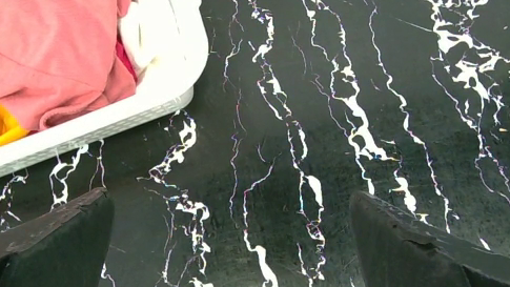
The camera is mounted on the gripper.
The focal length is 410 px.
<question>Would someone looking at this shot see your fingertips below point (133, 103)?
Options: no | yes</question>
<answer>yes</answer>
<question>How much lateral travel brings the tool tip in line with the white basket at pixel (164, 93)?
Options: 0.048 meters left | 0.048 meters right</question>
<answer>0.048 meters left</answer>
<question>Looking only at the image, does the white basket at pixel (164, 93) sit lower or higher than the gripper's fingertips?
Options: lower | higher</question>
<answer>higher</answer>
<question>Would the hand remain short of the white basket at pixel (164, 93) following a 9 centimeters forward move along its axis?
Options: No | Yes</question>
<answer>Yes</answer>
